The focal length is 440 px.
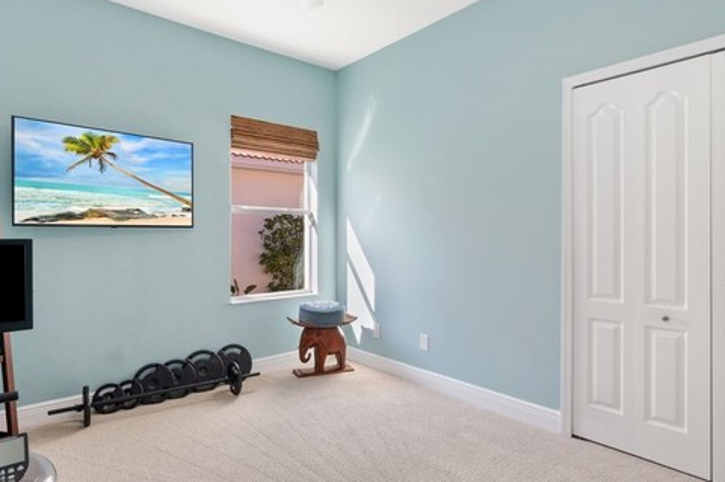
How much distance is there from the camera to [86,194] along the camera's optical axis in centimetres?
281

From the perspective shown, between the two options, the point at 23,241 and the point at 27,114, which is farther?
the point at 27,114

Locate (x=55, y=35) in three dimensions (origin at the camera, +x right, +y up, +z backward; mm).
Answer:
(-2012, 1341, -2722)

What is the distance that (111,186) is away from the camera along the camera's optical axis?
2923 mm

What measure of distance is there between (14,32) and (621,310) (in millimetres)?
3971

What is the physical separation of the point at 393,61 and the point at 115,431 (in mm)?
3477

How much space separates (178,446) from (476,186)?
2.56 meters

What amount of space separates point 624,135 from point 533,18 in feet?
3.19

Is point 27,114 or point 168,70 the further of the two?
point 168,70

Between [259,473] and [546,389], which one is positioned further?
[546,389]

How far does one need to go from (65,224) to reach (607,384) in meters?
3.46

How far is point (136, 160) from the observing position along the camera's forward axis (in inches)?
120

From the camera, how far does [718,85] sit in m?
2.28

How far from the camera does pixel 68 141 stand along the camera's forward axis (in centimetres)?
272

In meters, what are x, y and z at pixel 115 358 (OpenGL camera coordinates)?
(-1.76, -0.83, -2.99)

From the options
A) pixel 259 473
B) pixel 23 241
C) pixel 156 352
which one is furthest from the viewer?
pixel 156 352

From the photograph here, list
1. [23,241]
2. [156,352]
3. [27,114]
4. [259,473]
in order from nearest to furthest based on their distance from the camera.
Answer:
[23,241], [259,473], [27,114], [156,352]

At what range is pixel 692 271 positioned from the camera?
238cm

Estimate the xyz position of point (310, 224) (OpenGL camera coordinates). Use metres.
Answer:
(-0.53, 0.16, -4.36)

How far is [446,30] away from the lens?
344 centimetres

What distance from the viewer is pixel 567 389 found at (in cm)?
280

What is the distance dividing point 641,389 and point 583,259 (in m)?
0.75

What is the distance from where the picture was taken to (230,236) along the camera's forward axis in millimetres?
3613
